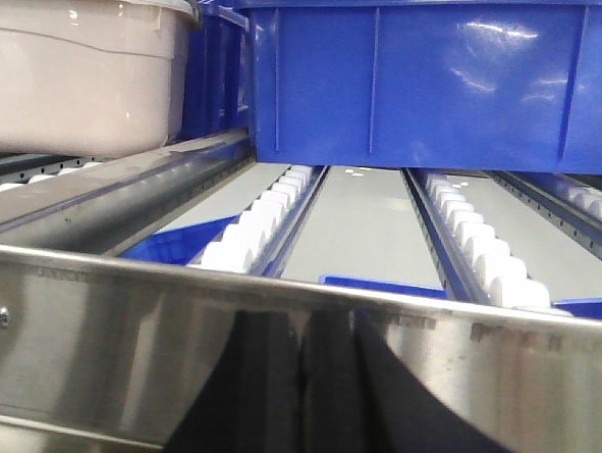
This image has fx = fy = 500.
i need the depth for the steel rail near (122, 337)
177 mm
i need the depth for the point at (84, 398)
184 mm
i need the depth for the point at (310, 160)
545 mm
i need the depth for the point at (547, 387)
161 mm
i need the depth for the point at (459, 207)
413 mm
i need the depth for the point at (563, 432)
162 mm
